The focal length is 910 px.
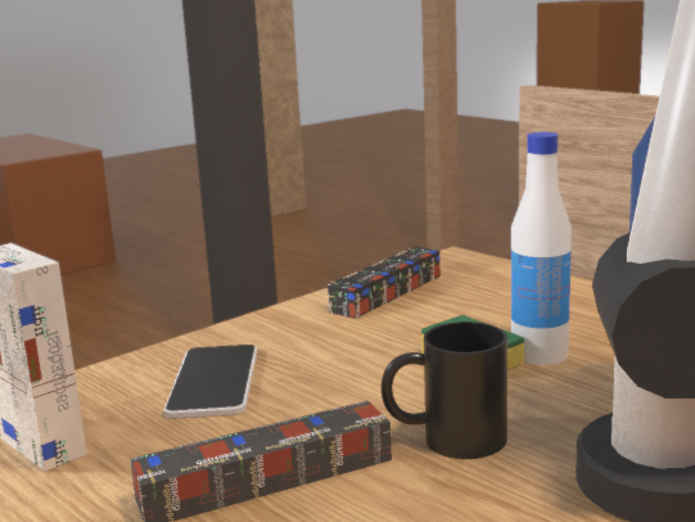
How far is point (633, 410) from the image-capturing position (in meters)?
0.650

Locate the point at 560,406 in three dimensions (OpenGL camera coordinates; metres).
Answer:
(0.196, -0.134, -0.827)

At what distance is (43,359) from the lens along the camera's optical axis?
2.479 feet

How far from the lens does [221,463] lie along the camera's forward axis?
27.41 inches

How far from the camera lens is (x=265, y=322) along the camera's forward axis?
3.539 feet

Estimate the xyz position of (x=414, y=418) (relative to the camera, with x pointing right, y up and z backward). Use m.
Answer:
(0.056, -0.133, -0.770)

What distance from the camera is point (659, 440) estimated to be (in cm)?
64.3

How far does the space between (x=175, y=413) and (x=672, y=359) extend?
17.90 inches

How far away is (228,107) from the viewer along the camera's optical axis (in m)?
2.151

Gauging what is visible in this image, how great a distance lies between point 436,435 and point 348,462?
76mm

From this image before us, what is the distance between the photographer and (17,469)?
2.570ft

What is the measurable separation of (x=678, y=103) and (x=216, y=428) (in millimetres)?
486

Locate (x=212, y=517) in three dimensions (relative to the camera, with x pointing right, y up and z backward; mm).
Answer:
(-100, -191, -694)

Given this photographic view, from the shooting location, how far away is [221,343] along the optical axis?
1.022 metres

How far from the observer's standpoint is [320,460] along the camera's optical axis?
72.8 cm
